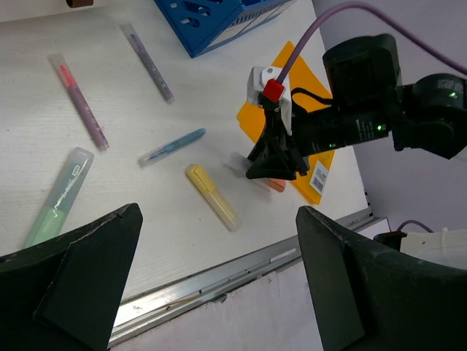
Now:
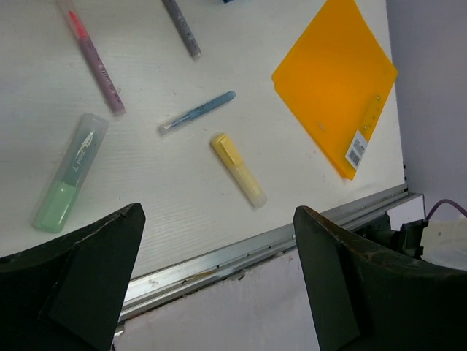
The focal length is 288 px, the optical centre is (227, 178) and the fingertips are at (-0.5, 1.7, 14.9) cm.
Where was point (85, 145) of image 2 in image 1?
[72, 174]
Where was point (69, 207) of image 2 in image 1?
[57, 230]
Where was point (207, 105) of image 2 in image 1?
[181, 140]
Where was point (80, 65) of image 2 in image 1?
[69, 108]
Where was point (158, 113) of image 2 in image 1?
[138, 148]
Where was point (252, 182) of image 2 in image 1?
[227, 207]
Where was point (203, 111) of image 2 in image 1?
[177, 145]
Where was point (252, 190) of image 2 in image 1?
[227, 215]
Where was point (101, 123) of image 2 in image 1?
[87, 156]
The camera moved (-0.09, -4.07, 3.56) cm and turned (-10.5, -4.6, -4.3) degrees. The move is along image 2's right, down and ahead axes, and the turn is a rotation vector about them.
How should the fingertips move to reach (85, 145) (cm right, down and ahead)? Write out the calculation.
Match in image 1: (72, 174)
Lens distortion: small
With the camera's turn undone = (72, 174) rotated by (10.5, 4.6, 4.3) degrees = (100, 111)
Disparity in y = 111 - 145 = -34 px
Pixels from centre = 111 - 178 = -67 px
Depth = (focal length * move down - pixels from centre * move ahead) / disparity = (288 * (-4.07) - (-67) * 3.56) / (-34) = (-1172.16 - (-238.52)) / (-34) = -933.64 / (-34) = 27.5 cm
Right of the camera ≈ -13.8 cm
Down from the camera ≈ -3.2 cm
Offset = (right, down, depth) - fingertips = (-13.8, -3.2, 27.5) - (-0.5, 1.7, 14.9) = (-13.3, -4.9, 12.6) cm
Is that point where the fingertips would close? no
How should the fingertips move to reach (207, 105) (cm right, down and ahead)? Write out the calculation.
Match in image 1: (181, 140)
Lens distortion: small
With the camera's turn undone = (181, 140) rotated by (10.5, 4.6, 4.3) degrees = (208, 82)
Disparity in y = 82 - 105 = -23 px
Pixels from centre = 82 - 178 = -96 px
Depth = (focal length * move down - pixels from centre * move ahead) / disparity = (288 * (-4.07) - (-96) * 3.56) / (-23) = (-1172.16 - (-341.76)) / (-23) = -830.4 / (-23) = 36.1 cm
Right of the camera = (x - centre x) * depth / focal length = (207 - 227) * 36.1 / 288 = -2.5 cm
Down from the camera = (y - centre y) * depth / focal length = (105 - 178) * 36.1 / 288 = -9.2 cm
Offset = (right, down, depth) - fingertips = (-2.5, -9.2, 36.1) - (-0.5, 1.7, 14.9) = (-2.0, -10.9, 21.2) cm
Is that point where the fingertips would close? no
